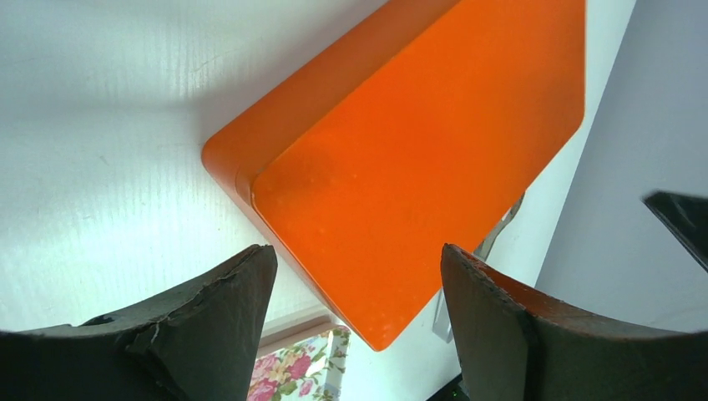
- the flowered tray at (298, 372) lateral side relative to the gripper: left
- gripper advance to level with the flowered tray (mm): 13
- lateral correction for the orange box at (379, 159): right
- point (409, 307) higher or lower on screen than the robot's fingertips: lower
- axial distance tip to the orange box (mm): 73
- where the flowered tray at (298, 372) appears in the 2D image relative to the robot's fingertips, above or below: below
